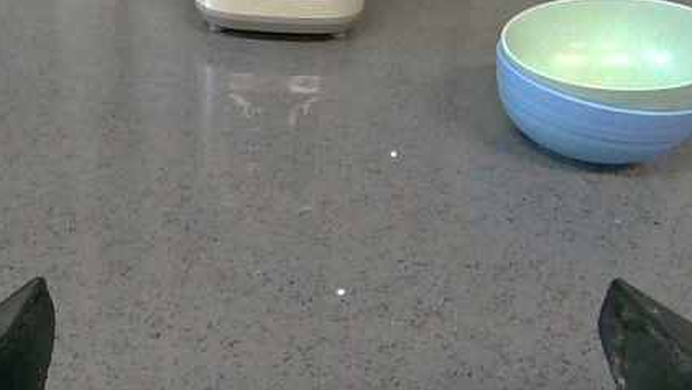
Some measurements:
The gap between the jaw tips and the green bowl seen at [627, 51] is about 446 millimetres.
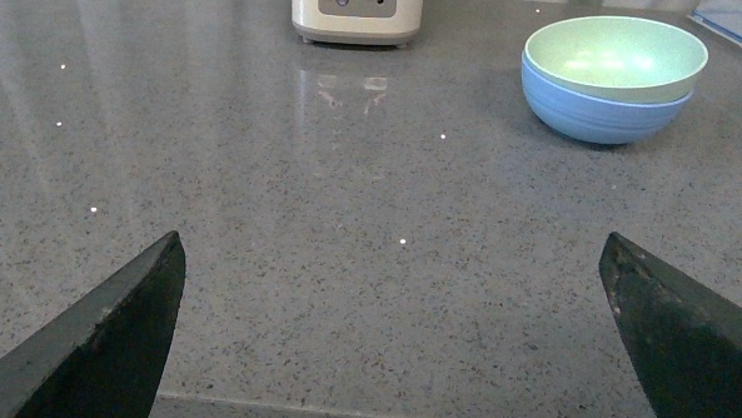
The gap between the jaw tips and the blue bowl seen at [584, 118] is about 342 millimetres.
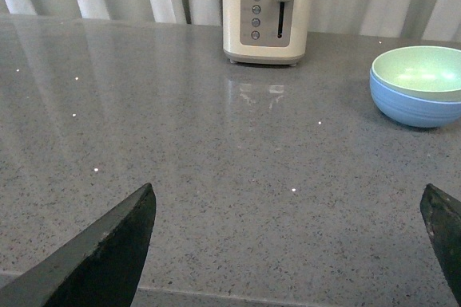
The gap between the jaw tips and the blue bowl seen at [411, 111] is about 341 millimetres.
